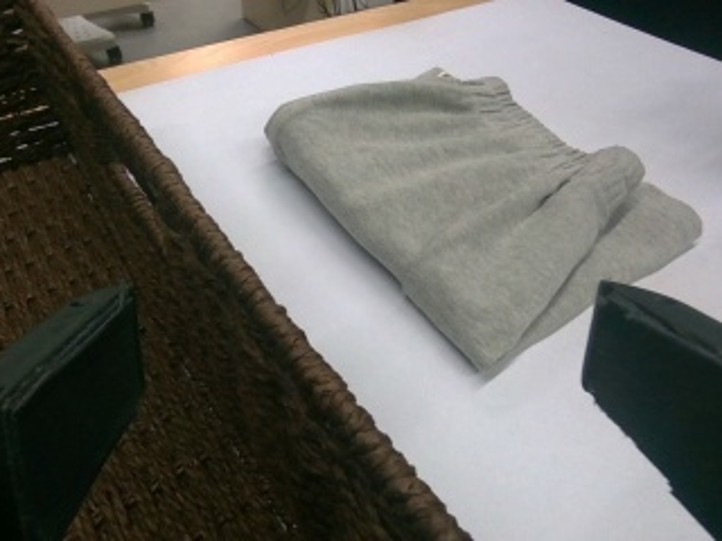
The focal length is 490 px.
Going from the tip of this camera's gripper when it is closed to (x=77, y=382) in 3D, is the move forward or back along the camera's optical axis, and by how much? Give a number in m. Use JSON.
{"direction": "back", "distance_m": 0.048}

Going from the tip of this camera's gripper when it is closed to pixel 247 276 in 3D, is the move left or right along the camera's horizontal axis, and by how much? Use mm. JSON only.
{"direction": "left", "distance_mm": 27}

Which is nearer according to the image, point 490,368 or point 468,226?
point 490,368

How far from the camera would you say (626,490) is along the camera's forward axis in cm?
21.7

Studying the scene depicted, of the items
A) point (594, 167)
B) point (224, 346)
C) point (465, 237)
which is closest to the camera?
point (224, 346)

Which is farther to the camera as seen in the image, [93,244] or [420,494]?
[93,244]

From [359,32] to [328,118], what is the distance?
0.30 m

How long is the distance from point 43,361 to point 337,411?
0.169 ft

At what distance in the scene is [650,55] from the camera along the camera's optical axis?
53.8 centimetres

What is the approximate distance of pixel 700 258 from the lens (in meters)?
0.33

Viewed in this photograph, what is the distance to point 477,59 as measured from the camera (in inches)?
19.74

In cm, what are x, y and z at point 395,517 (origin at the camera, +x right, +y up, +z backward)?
(0.6, -4.3, -8.6)

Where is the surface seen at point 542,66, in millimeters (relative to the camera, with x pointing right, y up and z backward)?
(180, 204, -503)

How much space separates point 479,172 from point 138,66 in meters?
0.38

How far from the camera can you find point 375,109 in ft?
1.10

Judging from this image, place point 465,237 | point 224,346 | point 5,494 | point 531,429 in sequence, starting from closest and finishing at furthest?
point 5,494
point 224,346
point 531,429
point 465,237

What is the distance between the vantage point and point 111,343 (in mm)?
75

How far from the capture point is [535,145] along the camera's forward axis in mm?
337

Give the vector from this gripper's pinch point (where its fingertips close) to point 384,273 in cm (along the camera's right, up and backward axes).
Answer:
(1.3, 0.6, -17.7)

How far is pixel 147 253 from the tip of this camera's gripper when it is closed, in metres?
0.13

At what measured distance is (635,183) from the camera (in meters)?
0.32

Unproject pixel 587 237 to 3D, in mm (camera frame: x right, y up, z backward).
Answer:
(129, 19, -292)

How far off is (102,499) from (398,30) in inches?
20.56

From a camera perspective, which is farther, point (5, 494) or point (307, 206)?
point (307, 206)

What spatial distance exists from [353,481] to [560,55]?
1.770 ft

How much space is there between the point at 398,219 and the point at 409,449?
124 mm

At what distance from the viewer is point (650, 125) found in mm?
436
